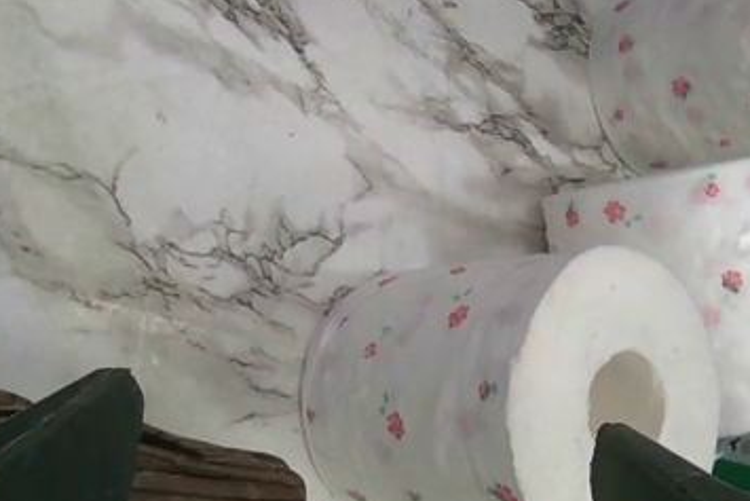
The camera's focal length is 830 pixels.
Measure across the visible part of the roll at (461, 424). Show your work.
Actual size ~ 15.3 cm
Opposite edges: (307, 443), (717, 395)
Size in the image = sqrt((717 - 307)**2 + (443 - 395)**2) = 413 px
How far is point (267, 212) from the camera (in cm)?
32.0
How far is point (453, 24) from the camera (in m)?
0.38
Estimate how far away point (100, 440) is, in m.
0.13
